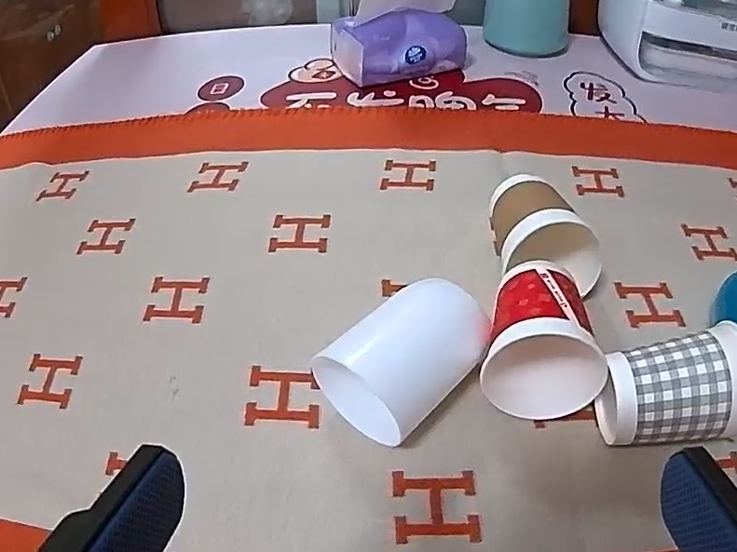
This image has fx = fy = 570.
**In the horizontal range covered by the red paper cup located at (545, 367) and the white glossy cup located at (395, 367), is the white glossy cup located at (395, 367) at the left or right end?
(A) left
(B) right**
(A) left

**If the photo were mistakenly rotated 180 degrees and then flipped top-to-bottom, which side of centre would the H-patterned cloth located at (104, 291) be on, left or right?
(A) left
(B) right**
(B) right

**In image terms, which way, right or left, should the gripper shift to go from the white glossy cup located at (395, 367) over to the red paper cup located at (545, 367)?
(A) right
(B) left**
(A) right

